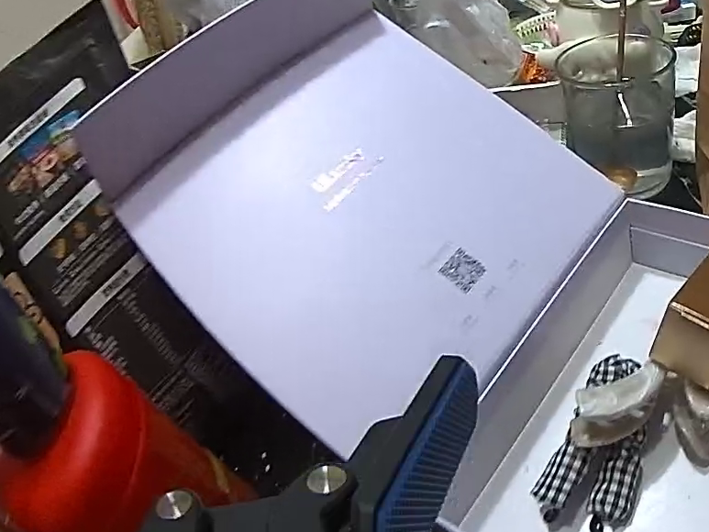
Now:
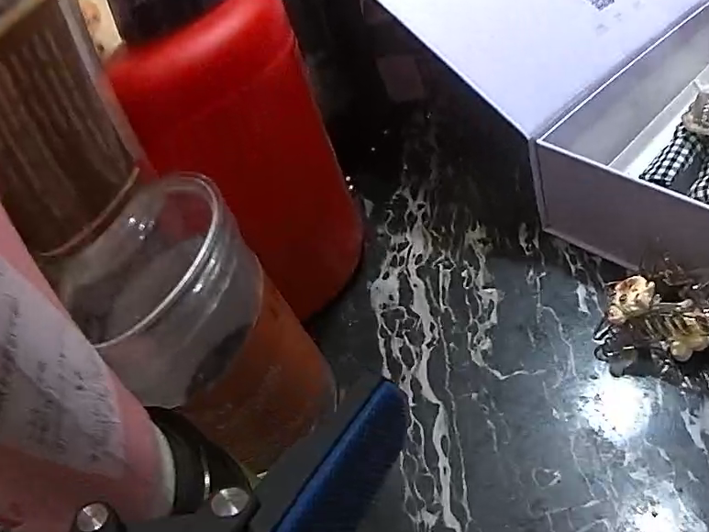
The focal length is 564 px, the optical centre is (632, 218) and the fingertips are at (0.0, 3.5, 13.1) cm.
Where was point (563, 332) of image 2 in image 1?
out of view
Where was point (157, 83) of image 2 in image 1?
[50, 516]
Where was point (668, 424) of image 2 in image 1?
out of view
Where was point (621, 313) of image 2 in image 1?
out of view
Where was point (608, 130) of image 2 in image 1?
[485, 450]
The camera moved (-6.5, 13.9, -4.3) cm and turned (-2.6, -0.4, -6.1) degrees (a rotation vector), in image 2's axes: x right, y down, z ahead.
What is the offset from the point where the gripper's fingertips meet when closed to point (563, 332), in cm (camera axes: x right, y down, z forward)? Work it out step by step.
Match in image 1: out of view, so can't triangulate
Estimated depth ≈ 25.3 cm
Right of the camera = (x − centre x) × depth ÷ focal length = (563 − 632) × 25.3 ÷ 564 = -3.1 cm
Down from the camera = (y − centre y) × depth ÷ focal length = (332 − 218) × 25.3 ÷ 564 = 5.1 cm
Offset = (right, down, depth) − fingertips = (-3.1, 5.1, 25.3) − (0.0, 3.5, 13.1) = (-3.1, 1.6, 12.2) cm
If I closed now, would that point be between the fingertips? no
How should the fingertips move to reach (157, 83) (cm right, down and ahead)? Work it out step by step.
Match in image 1: (50, 516)
Lens distortion: too large to triangulate
Estimated depth ≈ 14.7 cm
Right of the camera ≈ -17.4 cm
Down from the camera ≈ -4.9 cm
Offset = (right, down, depth) − fingertips = (-17.4, -4.9, 14.7) − (0.0, 3.5, 13.1) = (-17.4, -8.4, 1.6) cm
If I closed now, would that point be between the fingertips? no
